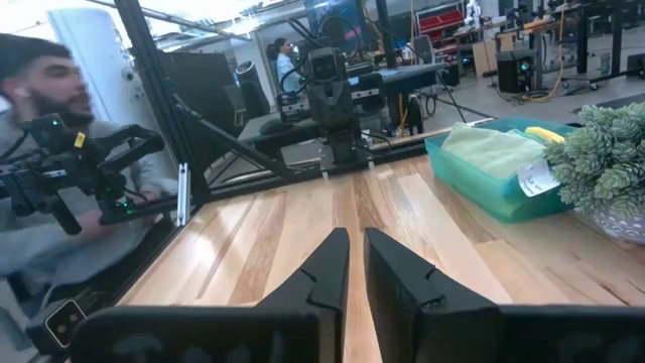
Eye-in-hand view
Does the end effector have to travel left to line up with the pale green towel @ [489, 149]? no
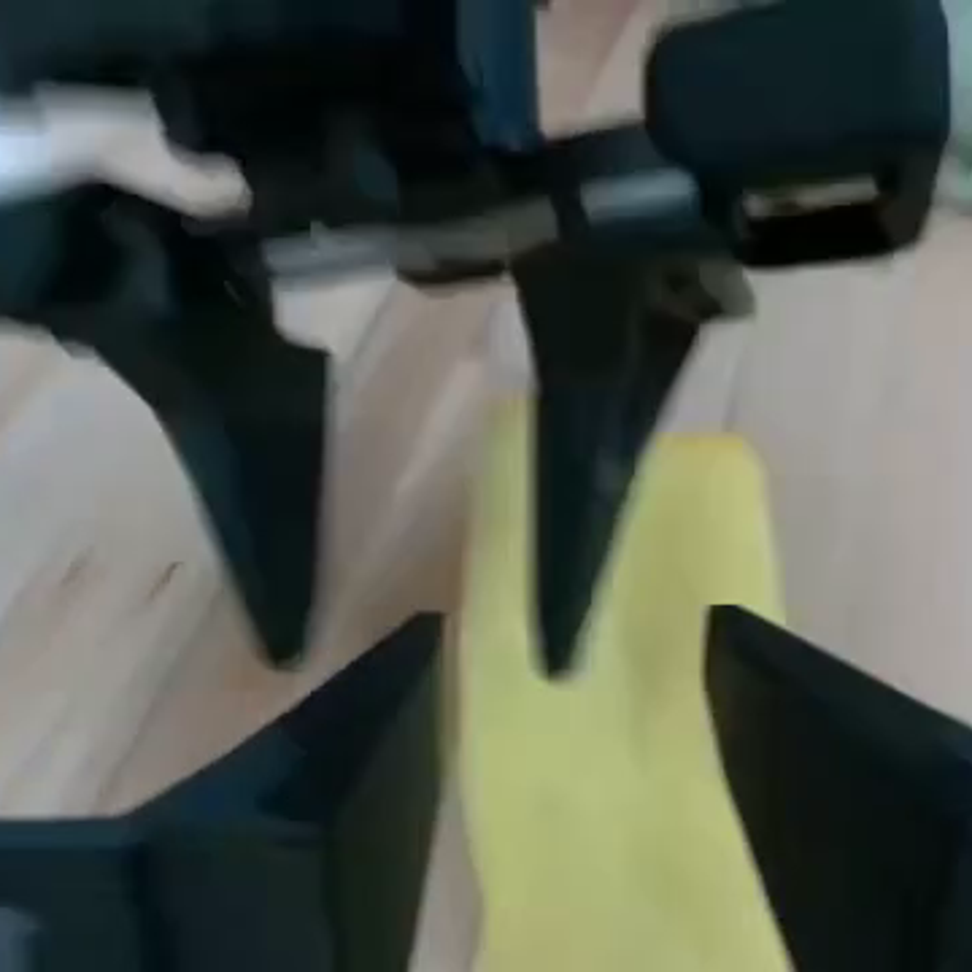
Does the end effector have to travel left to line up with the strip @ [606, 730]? no
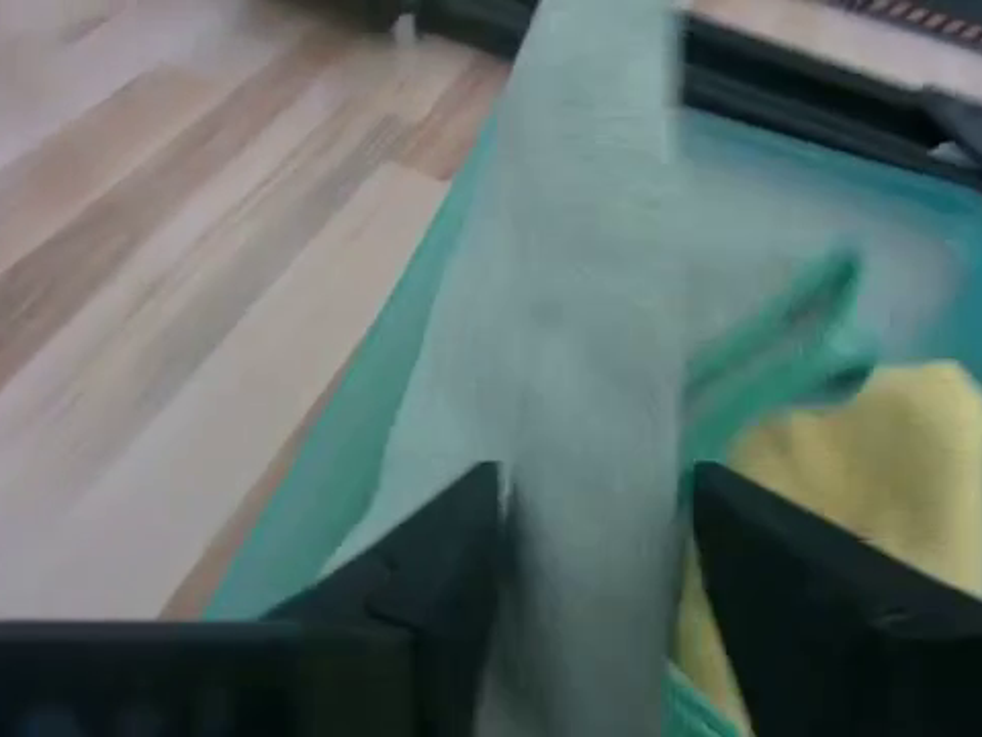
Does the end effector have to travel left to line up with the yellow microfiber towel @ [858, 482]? no
